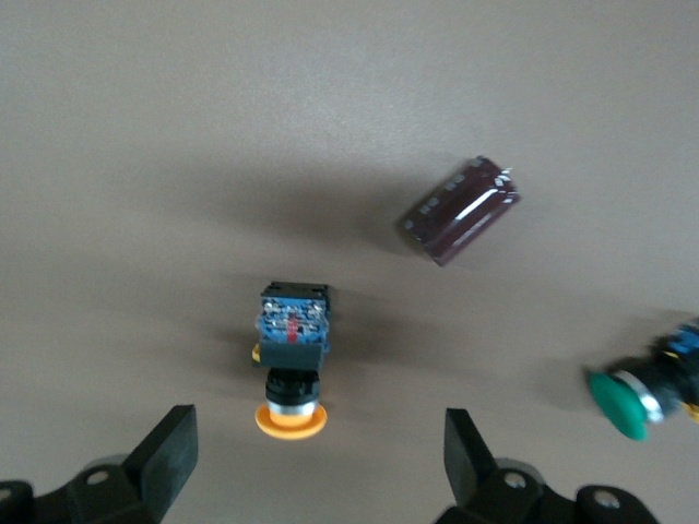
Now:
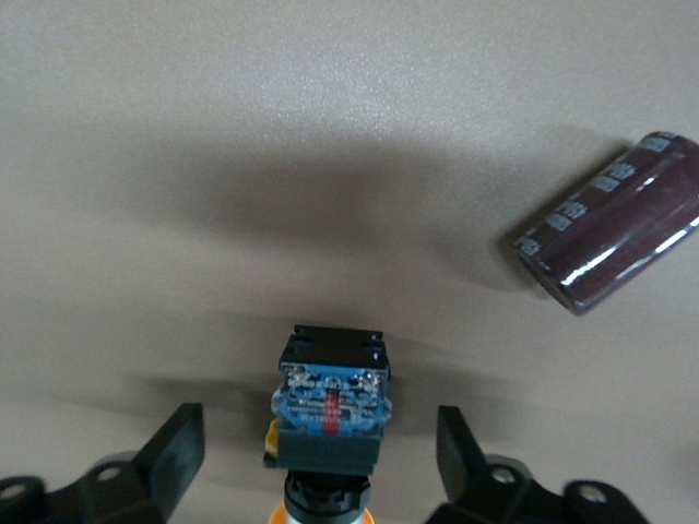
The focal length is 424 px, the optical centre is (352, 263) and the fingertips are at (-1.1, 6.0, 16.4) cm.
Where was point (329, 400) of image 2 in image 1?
[290, 320]
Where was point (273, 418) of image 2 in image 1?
[258, 345]
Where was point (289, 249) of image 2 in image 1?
[267, 231]
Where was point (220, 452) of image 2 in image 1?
[222, 372]
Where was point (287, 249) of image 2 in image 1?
[266, 231]
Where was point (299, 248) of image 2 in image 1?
[273, 230]
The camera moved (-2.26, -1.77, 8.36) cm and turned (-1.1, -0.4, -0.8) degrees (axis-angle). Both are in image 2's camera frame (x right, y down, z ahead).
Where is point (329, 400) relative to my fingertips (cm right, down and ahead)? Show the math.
Same point in image 1: (290, 320)
Lens distortion: small
With the camera's turn undone = (290, 320) rotated by (1.1, 0.4, 0.8) degrees = (292, 311)
Disparity in y = 311 − 400 = -89 px
Pixels from centre = 311 − 263 = 48 px
Depth = (focal length × move down − pixels from centre × move ahead) / disparity = (424 × (-1.77) − 48 × 8.36) / (-89) = (-750.48 − 401.28) / (-89) = -1151.76 / (-89) = 12.9 cm
Right of the camera = (x − centre x) × depth / focal length = (329 − 352) × 12.9 / 424 = -0.7 cm
Down from the camera = (y − centre y) × depth / focal length = (400 − 263) × 12.9 / 424 = 4.2 cm
Offset = (right, down, depth) − fingertips = (-0.7, 4.2, 12.9) − (-1.1, 6.0, 16.4) = (0.4, -1.8, -3.5) cm
Would the fingertips close on that exact spot? no
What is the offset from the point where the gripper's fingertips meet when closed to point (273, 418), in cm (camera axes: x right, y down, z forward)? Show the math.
Same point in image 1: (258, 345)
Lens distortion: small
With the camera's turn undone = (258, 345) rotated by (1.1, 0.4, 0.8) degrees = (260, 335)
Disparity in y = 335 − 418 = -83 px
Pixels from centre = 335 − 263 = 72 px
Depth = (focal length × move down − pixels from centre × move ahead) / disparity = (424 × (-1.77) − 72 × 8.36) / (-83) = (-750.48 − 601.92) / (-83) = -1352.4 / (-83) = 16.3 cm
Right of the camera = (x − centre x) × depth / focal length = (273 − 352) × 16.3 / 424 = -3.0 cm
Down from the camera = (y − centre y) × depth / focal length = (418 − 263) × 16.3 / 424 = 6.0 cm
Offset = (right, down, depth) − fingertips = (-3.0, 6.0, 16.3) − (-1.1, 6.0, 16.4) = (-1.9, 0.0, -0.1) cm
Would the fingertips close on that exact spot? yes
